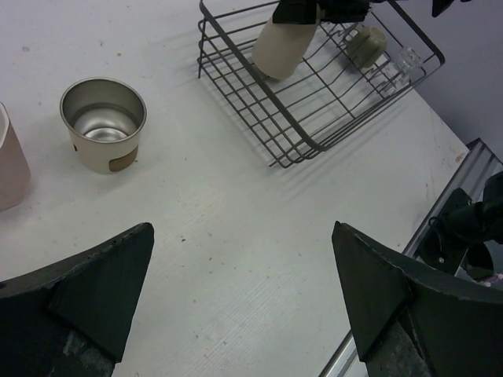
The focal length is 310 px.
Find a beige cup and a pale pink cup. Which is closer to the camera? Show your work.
Beige cup: at (104, 113), depth ≈ 33.9 cm
Pale pink cup: at (14, 170), depth ≈ 26.2 cm
Depths: 26.2 < 33.9
Closer: pale pink cup
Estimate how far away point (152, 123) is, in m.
0.40
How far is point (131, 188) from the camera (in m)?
0.36
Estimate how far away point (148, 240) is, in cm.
14.7
